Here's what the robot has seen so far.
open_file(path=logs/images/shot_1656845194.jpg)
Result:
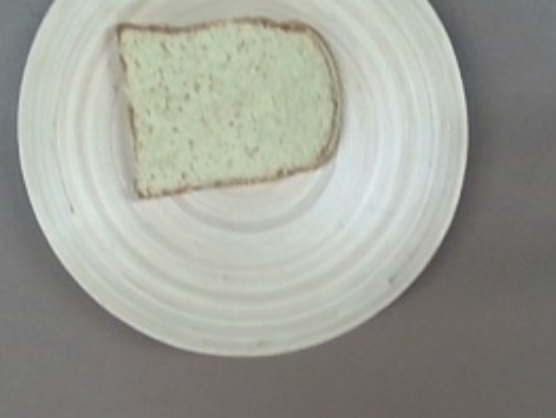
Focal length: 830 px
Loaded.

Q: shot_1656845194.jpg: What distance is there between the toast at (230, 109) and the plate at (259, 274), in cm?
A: 11.9 cm
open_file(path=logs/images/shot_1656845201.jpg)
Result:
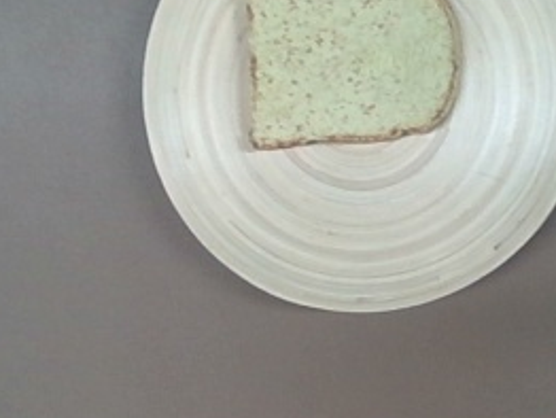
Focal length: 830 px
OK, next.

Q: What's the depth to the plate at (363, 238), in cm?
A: 59.5 cm
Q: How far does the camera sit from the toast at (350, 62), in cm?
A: 57.2 cm
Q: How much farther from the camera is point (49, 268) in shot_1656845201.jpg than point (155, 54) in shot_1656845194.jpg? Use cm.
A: 8.6 cm
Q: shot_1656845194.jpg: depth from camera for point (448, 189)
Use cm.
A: 56.5 cm
